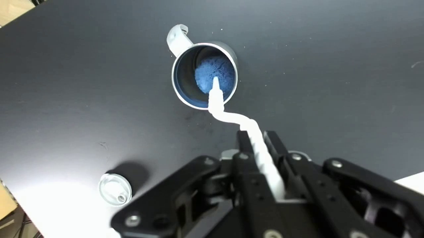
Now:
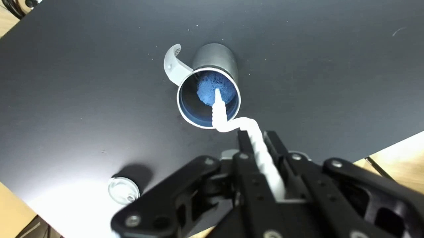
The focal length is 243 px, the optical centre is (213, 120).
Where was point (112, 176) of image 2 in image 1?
[106, 171]
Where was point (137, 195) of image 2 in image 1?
[130, 194]
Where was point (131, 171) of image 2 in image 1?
[126, 169]
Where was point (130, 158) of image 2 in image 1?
[127, 155]
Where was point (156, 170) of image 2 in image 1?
[153, 169]
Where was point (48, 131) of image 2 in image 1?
[48, 115]
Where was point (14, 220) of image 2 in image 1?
out of view
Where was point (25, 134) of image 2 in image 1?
[23, 115]
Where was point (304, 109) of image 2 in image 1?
[313, 125]
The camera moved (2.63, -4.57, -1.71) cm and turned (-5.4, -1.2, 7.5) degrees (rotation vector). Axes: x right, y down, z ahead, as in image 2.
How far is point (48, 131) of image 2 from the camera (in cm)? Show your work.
In image 1: (48, 115)
Lens distortion: small
Corrected for the turn = (48, 115) rotated by (5.4, 1.2, -7.5) degrees = (54, 113)
Disparity in y = 113 - 131 = -18 px
Pixels from centre = 113 - 120 = -7 px
Depth = (focal length * move down - pixels from centre * move ahead) / disparity = (243 * (-4.57) - (-7) * (-1.71)) / (-18) = (-1110.51 - 11.97) / (-18) = -1122.48 / (-18) = 62.4 cm
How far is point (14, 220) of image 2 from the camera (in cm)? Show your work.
In image 1: out of view, so can't triangulate
Depth ≈ 131.5 cm
